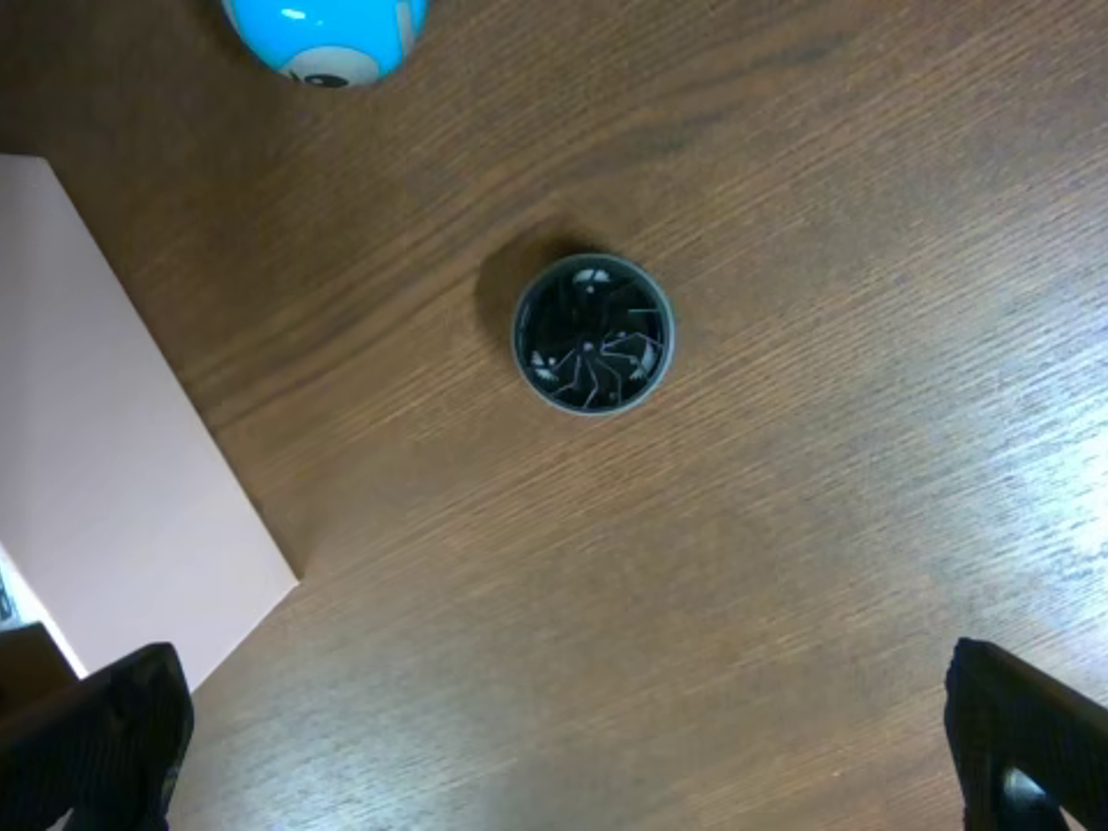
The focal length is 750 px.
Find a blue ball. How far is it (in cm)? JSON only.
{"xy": [331, 42], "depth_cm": 20.3}
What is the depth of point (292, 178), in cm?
26.3
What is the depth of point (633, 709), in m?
0.30
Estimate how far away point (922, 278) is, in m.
0.24
